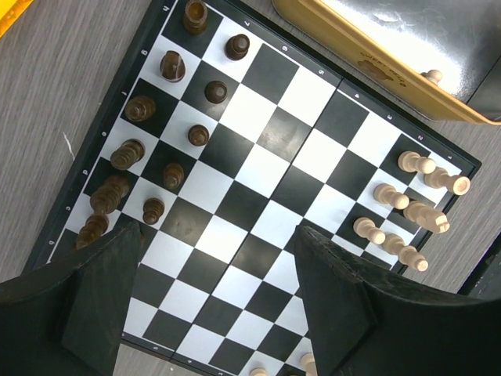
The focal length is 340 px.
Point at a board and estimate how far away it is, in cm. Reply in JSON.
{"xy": [257, 168], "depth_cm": 25.9}
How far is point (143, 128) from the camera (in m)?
0.243
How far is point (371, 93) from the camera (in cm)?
25.2
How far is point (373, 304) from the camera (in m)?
0.073
